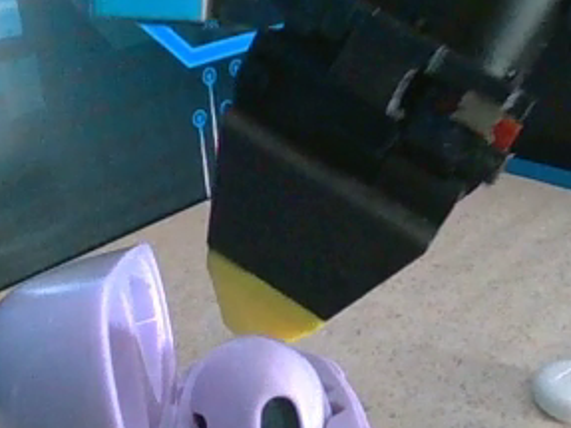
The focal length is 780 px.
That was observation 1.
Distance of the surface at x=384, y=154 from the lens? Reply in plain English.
The camera is 186 mm from the surface at x=384, y=154.
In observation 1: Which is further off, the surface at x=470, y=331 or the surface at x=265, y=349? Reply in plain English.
The surface at x=470, y=331 sits farther back.
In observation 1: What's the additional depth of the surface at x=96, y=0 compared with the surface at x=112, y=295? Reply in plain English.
The surface at x=96, y=0 is 139 mm farther back.
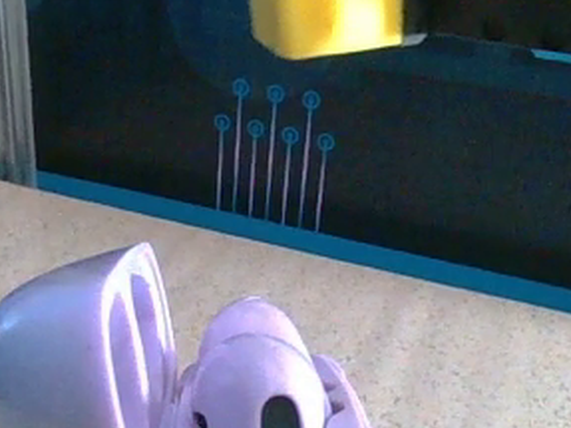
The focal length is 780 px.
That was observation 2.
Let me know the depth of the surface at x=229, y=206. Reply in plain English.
The camera is 818 mm from the surface at x=229, y=206.
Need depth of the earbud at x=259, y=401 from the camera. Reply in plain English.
About 67 mm.
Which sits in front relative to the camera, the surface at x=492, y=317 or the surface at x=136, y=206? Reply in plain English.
The surface at x=492, y=317, it seems.
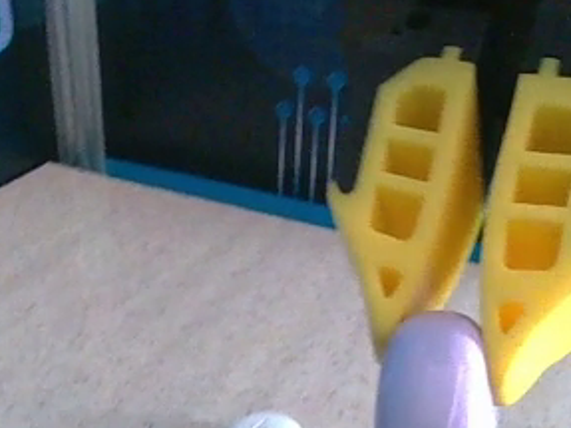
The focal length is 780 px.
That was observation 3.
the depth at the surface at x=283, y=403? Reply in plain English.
Approximately 529 mm.
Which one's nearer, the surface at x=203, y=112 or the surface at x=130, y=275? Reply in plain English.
That's the surface at x=130, y=275.
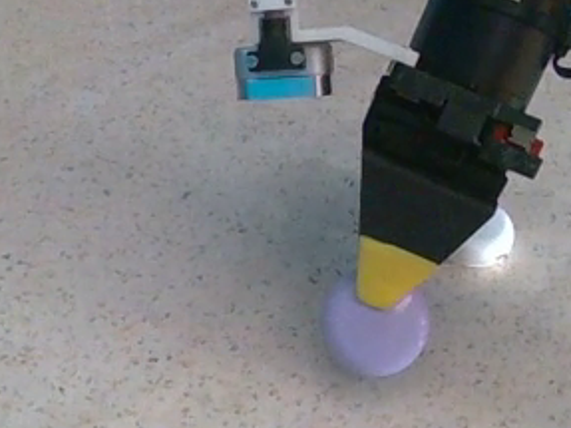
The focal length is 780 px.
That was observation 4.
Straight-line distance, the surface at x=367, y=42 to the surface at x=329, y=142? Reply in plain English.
Approximately 198 mm.
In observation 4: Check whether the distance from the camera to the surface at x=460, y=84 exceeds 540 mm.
No.
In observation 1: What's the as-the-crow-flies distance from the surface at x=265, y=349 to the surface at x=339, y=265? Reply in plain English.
About 114 mm, straight-line.
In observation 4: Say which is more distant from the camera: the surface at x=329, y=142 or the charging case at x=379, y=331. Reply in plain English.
Farther: the surface at x=329, y=142
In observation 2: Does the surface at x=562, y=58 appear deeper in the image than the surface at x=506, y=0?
Yes.
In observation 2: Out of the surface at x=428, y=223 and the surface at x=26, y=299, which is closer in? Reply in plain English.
The surface at x=26, y=299 is nearer the lens.
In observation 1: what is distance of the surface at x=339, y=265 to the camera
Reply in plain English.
191 mm from the camera.
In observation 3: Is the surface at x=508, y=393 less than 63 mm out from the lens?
No.
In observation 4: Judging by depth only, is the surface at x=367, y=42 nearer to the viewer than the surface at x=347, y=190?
Yes.
